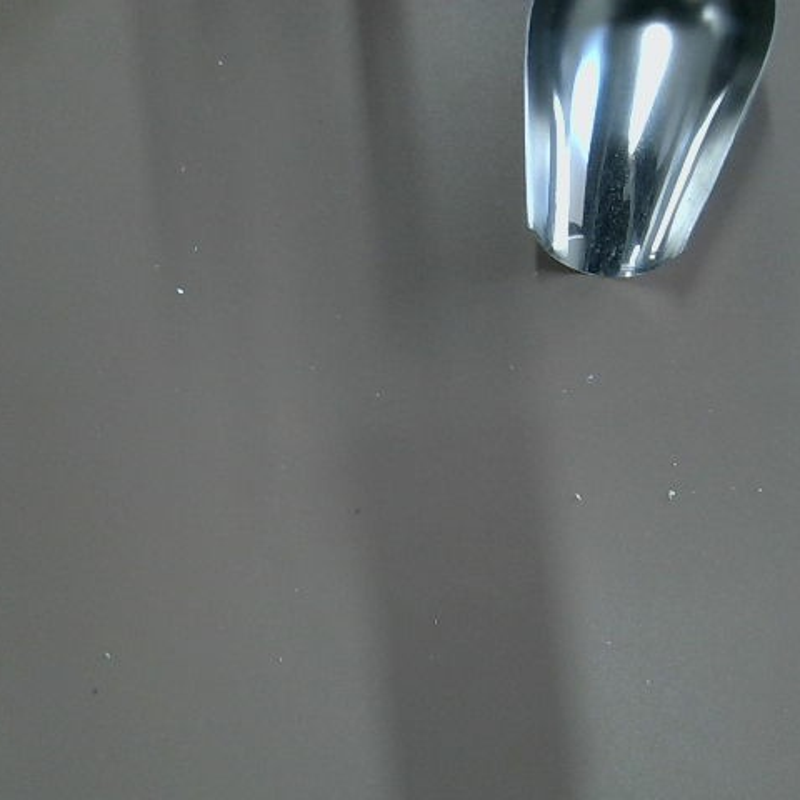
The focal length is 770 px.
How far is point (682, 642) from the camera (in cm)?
34.4
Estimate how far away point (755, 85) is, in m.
0.312
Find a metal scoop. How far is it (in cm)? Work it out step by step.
Pixel: (639, 84)
Endpoints: (527, 138), (734, 138)
Size in the image = 734 - 527 = 207 px
Real size ~ 8.4 cm
Depth = focal length * real size / size in the image = 770 * 8.4 / 207 = 31.2 cm
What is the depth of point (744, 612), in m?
0.338
